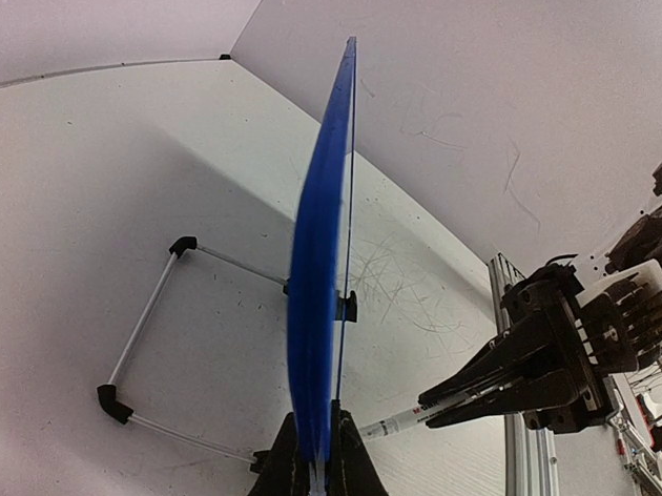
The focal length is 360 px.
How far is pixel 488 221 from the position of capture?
709 millimetres

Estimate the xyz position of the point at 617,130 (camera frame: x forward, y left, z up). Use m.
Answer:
(0.538, -0.583, 0.233)

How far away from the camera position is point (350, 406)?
0.899 ft

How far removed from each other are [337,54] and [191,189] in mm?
484

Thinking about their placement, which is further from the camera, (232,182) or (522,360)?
(232,182)

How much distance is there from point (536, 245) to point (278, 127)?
1.913ft

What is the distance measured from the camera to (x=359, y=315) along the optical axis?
0.36m

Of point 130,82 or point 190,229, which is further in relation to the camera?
point 130,82

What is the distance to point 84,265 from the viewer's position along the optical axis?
0.22 m

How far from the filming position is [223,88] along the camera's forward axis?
54.8 centimetres

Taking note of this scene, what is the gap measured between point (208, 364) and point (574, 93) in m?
0.74

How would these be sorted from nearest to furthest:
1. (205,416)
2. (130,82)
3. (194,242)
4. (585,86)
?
(205,416), (194,242), (130,82), (585,86)

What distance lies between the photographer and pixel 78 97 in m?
0.32

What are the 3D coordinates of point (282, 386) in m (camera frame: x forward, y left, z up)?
(0.253, 0.036, -0.104)

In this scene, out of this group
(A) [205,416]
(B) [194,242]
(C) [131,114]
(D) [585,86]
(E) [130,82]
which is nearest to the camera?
(A) [205,416]

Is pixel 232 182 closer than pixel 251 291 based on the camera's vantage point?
No

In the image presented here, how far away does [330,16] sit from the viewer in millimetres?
621

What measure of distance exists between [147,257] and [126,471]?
16.1 centimetres

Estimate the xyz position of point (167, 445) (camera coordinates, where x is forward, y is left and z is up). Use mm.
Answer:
(175, 96, -117)

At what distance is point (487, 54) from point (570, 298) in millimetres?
577

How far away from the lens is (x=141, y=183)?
0.992ft

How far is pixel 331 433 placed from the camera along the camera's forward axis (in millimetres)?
78

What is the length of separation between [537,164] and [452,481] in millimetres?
605
